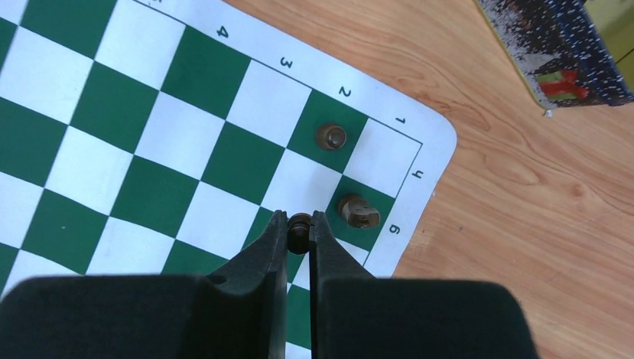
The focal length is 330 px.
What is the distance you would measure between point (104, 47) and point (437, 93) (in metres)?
0.187

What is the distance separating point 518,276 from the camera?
226 millimetres

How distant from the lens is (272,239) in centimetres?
10.6

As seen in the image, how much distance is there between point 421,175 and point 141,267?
17.5 centimetres

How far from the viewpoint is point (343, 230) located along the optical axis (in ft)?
0.663

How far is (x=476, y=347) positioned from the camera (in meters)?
0.029

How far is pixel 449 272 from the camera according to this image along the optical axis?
218 millimetres

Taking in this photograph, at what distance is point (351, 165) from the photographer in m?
0.197

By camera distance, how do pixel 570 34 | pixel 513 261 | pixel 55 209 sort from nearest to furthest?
pixel 570 34 < pixel 55 209 < pixel 513 261

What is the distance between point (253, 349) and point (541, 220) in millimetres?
231

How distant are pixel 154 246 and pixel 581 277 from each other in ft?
0.943

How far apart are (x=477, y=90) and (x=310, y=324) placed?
19.8 centimetres

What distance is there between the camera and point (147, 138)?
0.586 ft

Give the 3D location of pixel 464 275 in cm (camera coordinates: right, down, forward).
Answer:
(9.9, 6.4, 21.9)

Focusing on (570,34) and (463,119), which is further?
(463,119)

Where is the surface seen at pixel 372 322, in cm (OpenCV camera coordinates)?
(0.5, 1.3, 3.1)

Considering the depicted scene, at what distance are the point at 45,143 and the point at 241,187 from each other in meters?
0.105

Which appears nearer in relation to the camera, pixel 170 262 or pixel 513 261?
pixel 170 262

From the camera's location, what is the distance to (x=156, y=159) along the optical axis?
0.181 meters

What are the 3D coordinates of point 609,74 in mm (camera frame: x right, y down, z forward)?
(139, -50, 156)

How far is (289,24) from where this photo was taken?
18.1 cm

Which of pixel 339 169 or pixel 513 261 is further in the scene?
pixel 513 261

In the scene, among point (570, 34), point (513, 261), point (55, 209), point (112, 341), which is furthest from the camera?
point (513, 261)
